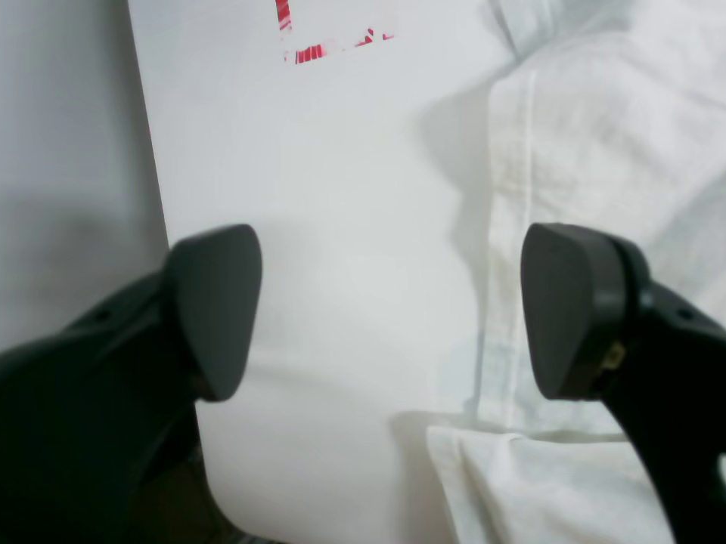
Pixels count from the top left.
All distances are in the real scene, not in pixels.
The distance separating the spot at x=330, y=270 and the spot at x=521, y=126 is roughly fifteen centimetres.
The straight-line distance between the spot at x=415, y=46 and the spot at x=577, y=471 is twenty-five centimetres.
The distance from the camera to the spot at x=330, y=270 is twenty-nine centimetres.
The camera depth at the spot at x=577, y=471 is twenty centimetres.
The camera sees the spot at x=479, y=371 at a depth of twenty-four centimetres.
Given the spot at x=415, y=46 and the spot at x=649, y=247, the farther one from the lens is the spot at x=415, y=46.
